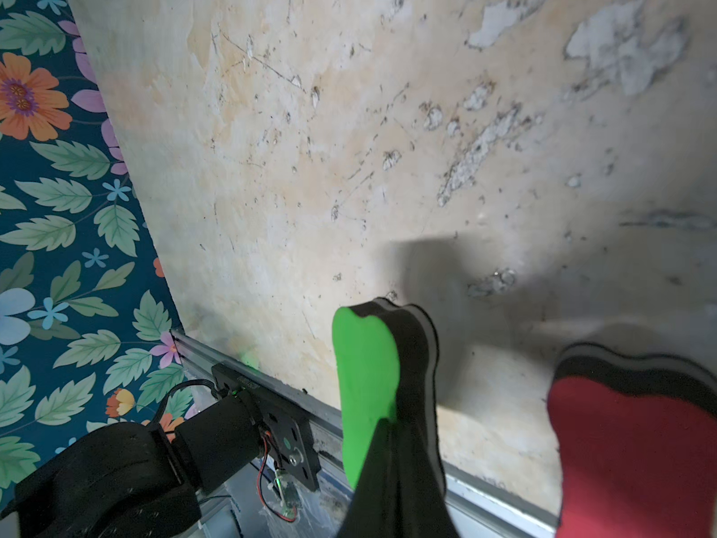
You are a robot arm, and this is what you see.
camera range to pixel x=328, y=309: 0.19 m
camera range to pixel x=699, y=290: 0.07 m
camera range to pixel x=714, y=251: 0.06 m
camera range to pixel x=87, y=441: 0.25 m
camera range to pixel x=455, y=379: 0.13 m
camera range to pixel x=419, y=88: 0.10 m
